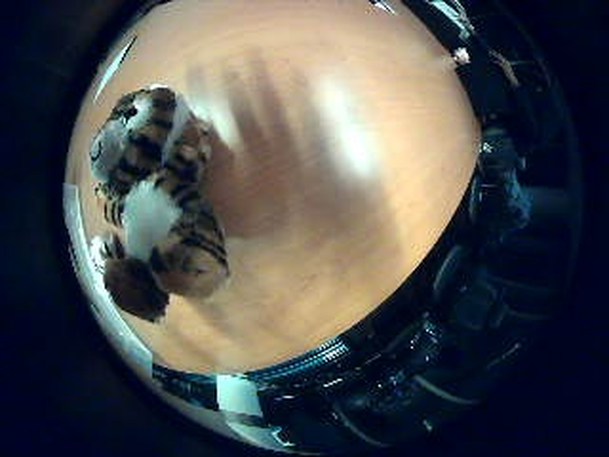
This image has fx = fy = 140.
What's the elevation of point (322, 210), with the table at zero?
Its height is 0.0 centimeters.
